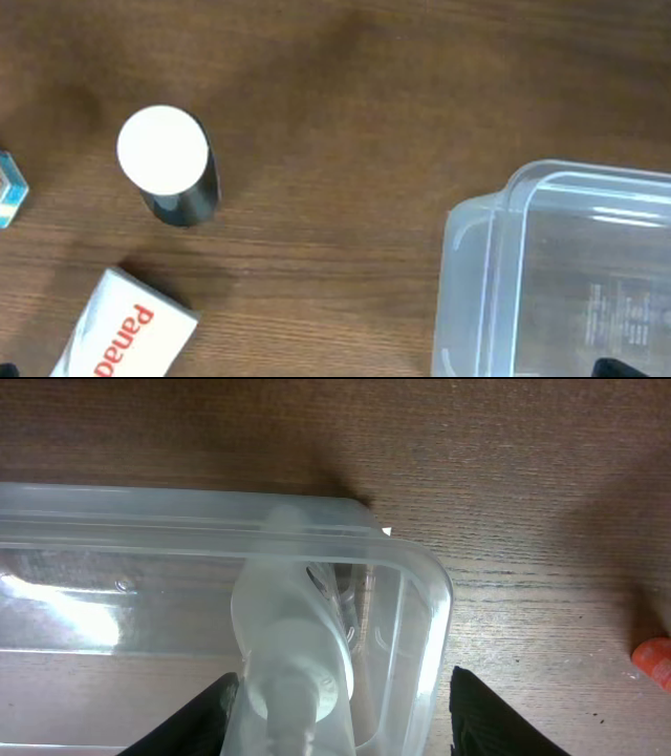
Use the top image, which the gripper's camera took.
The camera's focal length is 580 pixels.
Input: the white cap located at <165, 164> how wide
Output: 1.2 in
